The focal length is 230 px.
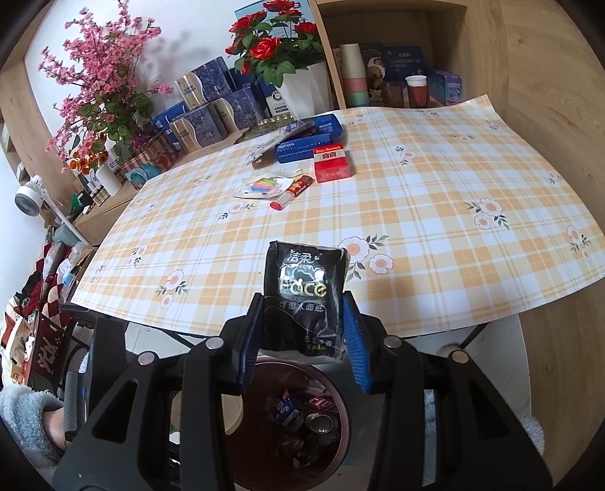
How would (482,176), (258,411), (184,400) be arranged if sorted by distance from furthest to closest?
(258,411) → (482,176) → (184,400)

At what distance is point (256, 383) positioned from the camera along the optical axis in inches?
16.27

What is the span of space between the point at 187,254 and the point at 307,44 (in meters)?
0.56

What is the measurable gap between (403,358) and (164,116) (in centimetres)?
122.6

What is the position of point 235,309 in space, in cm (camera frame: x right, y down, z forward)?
(-7.9, 7.9, 25.8)

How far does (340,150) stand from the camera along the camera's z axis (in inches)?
15.30

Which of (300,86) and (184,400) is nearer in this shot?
(184,400)

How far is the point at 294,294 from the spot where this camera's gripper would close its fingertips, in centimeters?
1.4

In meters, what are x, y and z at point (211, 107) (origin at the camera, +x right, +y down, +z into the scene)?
(-0.355, -0.522, 0.744)

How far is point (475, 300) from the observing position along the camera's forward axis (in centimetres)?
18.2

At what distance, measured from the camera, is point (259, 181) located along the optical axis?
1.348 feet

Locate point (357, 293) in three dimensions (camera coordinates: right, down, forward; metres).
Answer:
(0.056, 0.053, 0.231)

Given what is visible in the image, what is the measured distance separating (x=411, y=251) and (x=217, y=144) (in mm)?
820

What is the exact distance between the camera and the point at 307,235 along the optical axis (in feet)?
1.00

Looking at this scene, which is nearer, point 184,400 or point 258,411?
point 184,400

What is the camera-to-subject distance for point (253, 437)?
14.52 inches

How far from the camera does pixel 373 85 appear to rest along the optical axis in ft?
2.12

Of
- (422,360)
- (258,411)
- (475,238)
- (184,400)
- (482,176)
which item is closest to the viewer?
(184,400)

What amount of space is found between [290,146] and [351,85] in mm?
310

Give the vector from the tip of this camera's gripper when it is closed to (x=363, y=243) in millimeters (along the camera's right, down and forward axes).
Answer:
(71, -35, 142)

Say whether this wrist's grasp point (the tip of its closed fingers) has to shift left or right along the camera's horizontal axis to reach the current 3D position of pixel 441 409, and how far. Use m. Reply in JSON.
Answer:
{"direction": "right", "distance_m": 0.045}

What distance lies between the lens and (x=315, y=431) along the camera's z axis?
0.35 metres

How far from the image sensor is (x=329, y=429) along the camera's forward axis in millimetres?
348

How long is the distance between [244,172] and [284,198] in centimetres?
18.3

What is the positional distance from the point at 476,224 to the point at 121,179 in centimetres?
162.7

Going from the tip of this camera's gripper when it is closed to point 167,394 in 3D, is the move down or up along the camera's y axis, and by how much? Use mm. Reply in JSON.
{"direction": "down", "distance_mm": 18}

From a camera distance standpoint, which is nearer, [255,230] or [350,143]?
[255,230]
